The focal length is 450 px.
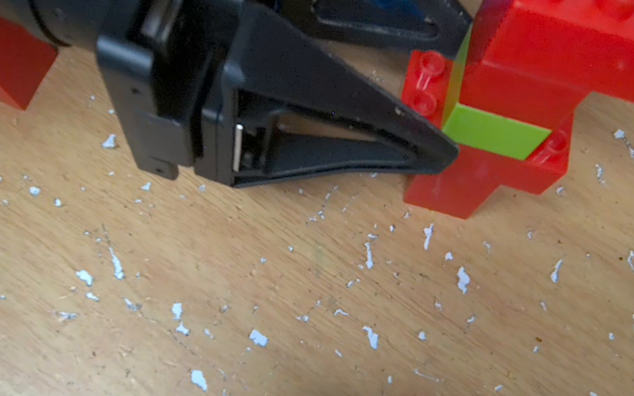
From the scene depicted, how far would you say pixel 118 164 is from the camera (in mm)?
216

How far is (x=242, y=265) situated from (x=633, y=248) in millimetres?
186

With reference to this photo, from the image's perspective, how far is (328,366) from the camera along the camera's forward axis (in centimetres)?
18.8

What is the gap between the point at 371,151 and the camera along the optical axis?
0.167 metres

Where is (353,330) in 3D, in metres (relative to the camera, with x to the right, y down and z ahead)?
(0.017, 0.055, 0.194)

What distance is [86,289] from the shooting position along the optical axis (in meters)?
0.194

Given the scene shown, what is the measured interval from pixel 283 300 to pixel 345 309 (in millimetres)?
28

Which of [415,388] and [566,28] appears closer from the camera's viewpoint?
[566,28]

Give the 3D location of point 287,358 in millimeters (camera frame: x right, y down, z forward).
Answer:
(-13, 65, 188)

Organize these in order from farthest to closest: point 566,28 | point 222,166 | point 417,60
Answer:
point 417,60, point 222,166, point 566,28

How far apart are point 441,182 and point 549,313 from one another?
0.078 meters

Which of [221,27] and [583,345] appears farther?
[583,345]

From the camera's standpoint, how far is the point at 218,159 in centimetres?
15.0

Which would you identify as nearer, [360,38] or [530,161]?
[530,161]

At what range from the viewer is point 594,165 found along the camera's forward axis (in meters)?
0.229

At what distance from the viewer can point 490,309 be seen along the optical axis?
0.200 metres

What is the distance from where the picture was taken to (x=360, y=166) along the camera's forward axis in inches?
6.72

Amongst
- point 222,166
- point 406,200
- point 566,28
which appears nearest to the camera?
point 566,28

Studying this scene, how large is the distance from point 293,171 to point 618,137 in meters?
0.177

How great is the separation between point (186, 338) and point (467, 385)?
0.124 meters

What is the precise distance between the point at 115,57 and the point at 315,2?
0.333 ft

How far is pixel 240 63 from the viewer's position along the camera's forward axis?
4.66 inches

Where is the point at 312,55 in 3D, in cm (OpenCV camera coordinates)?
(-0.1, -3.5, 12.9)
